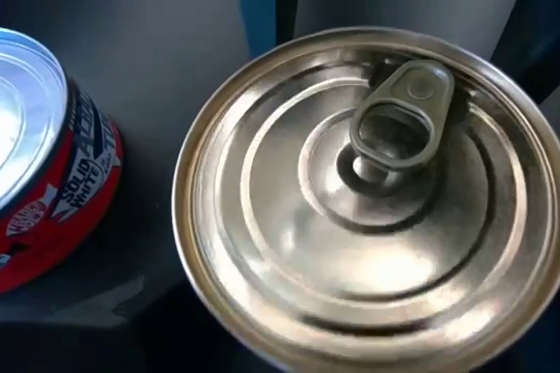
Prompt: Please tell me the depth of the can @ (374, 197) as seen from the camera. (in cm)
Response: 8.1cm

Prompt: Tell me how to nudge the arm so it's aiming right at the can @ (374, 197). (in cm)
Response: 0.1cm to the right and 2.6cm up

